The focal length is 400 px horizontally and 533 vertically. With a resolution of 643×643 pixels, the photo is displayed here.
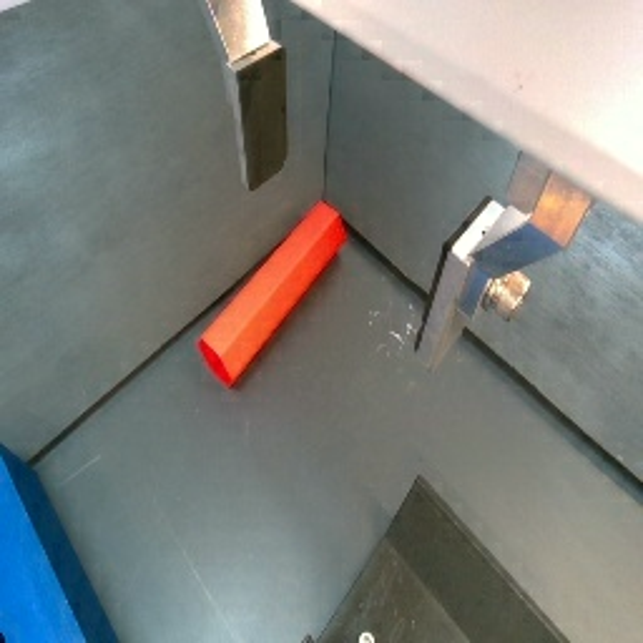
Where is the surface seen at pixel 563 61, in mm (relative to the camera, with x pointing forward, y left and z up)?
(61, -39, 31)

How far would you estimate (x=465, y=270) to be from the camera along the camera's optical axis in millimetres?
107

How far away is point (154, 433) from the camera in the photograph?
0.303 meters

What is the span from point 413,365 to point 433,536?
0.371ft

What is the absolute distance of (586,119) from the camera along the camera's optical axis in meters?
0.060

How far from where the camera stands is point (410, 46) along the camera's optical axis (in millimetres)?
76

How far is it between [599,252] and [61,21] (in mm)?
415

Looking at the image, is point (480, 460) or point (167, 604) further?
point (480, 460)

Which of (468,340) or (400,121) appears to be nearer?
(468,340)

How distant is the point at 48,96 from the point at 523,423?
0.401 m

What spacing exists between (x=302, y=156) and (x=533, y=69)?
1.130 feet

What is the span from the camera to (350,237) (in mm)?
399

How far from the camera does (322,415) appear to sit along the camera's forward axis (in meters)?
0.310

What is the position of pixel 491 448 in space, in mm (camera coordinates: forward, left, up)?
(297, -134, -71)

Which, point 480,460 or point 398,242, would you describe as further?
point 398,242

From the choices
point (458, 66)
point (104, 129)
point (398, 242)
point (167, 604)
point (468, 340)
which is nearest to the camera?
point (458, 66)

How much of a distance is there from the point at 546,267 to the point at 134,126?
0.336m

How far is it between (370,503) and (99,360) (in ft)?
0.731

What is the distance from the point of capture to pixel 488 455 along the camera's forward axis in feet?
0.966

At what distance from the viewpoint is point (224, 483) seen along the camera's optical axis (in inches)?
11.23

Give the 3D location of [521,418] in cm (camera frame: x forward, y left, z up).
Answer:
(30.8, -16.3, -5.6)

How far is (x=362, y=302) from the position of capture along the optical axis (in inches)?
14.18

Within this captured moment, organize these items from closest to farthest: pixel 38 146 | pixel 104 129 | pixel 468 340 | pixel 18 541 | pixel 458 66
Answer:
1. pixel 458 66
2. pixel 18 541
3. pixel 38 146
4. pixel 104 129
5. pixel 468 340
